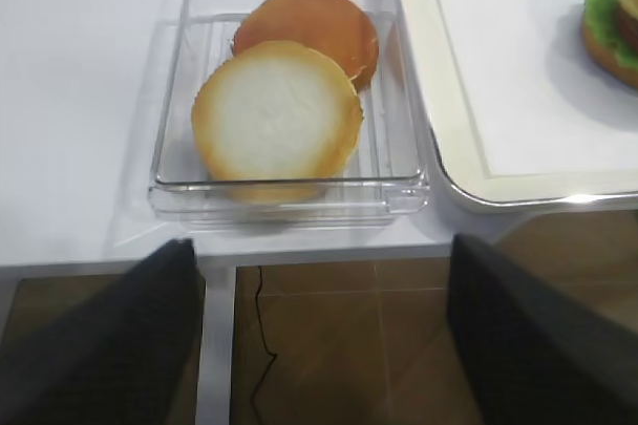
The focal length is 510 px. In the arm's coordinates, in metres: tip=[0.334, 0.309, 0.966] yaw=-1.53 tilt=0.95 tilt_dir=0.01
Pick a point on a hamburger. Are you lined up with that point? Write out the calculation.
Hamburger: pixel (618, 2)
Where the gripper would land if it went straight down: (307, 399)
Offset right in the picture: about 0.203 m
Offset up in the picture: about 0.232 m
Picture right, in the arm's axes = (cos(yaw), sin(yaw)) = (cos(-1.53), sin(-1.53)) = (0.041, -0.999)
Picture up, in the arm's axes = (-sin(yaw), cos(yaw)) = (0.999, 0.041)
Move = offset right * picture right + offset up * picture up = 0.203 * (0.041, -0.999) + 0.232 * (0.999, 0.041) = (0.240, -0.193) m
Goal = tip + move = (0.334, 0.309) + (0.240, -0.193) = (0.574, 0.116) m
Distance to move = sqrt(0.240^2 + (-0.193)^2) = 0.308 m
Lined up (within 0.02 m)? 0.308 >= 0.02, so no
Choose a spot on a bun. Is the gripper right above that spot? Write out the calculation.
Bun: pixel (318, 19)
Where the gripper would land if it went straight down: (307, 399)
Offset right in the picture: about 0.008 m
Offset up in the picture: about 0.231 m
Picture right, in the arm's axes = (cos(yaw), sin(yaw)) = (cos(-1.53), sin(-1.53)) = (0.041, -0.999)
Picture up, in the arm's axes = (-sin(yaw), cos(yaw)) = (0.999, 0.041)
Move = offset right * picture right + offset up * picture up = 0.008 * (0.041, -0.999) + 0.231 * (0.999, 0.041) = (0.231, 0.001) m
Goal = tip + move = (0.334, 0.309) + (0.231, 0.001) = (0.565, 0.310) m
Distance to move = sqrt(0.231^2 + 0.001^2) = 0.231 m
Lined up (within 0.02 m)? 0.231 >= 0.02, so no
